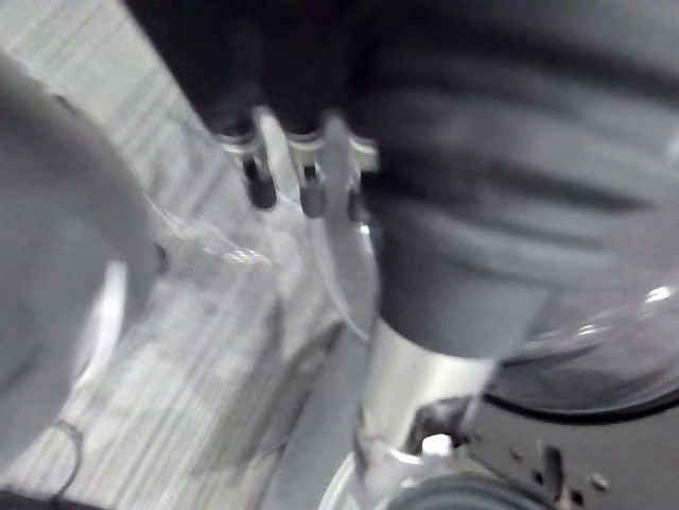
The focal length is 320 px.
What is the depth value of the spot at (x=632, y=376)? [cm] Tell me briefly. The depth of the spot at (x=632, y=376) is 15.9 centimetres.
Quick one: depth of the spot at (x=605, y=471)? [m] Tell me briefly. The spot at (x=605, y=471) has a depth from the camera of 0.177 metres.
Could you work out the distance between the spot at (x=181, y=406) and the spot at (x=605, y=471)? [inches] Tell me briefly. As the crow flies, the spot at (x=181, y=406) to the spot at (x=605, y=471) is 22.0 inches.
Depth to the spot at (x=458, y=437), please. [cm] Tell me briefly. In camera coordinates, the spot at (x=458, y=437) has a depth of 8.0 centimetres.
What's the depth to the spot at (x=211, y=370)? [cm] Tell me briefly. Relative to the camera, the spot at (x=211, y=370) sits at a depth of 55.5 centimetres.
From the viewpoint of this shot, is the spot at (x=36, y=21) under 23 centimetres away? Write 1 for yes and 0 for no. 0
